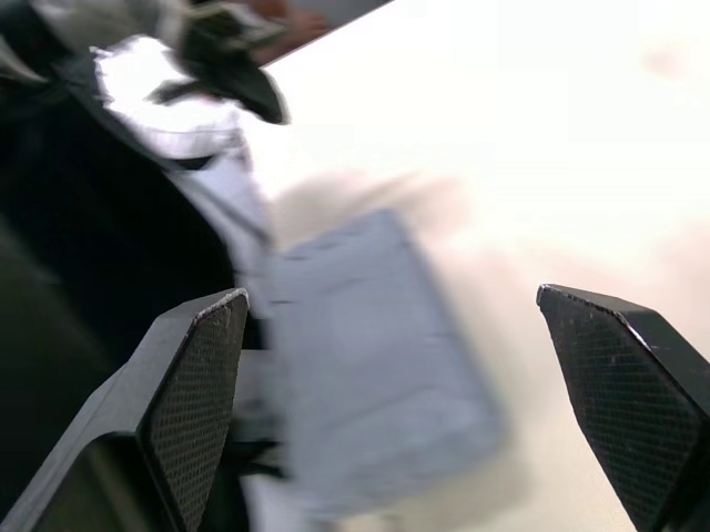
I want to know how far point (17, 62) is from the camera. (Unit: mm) 314 millimetres
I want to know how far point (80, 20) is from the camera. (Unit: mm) 332 millimetres
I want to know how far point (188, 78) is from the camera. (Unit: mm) 347 millimetres
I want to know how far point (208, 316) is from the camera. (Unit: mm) 77 millimetres
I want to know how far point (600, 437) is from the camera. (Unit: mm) 77 millimetres
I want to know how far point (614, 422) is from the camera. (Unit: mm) 73 millimetres
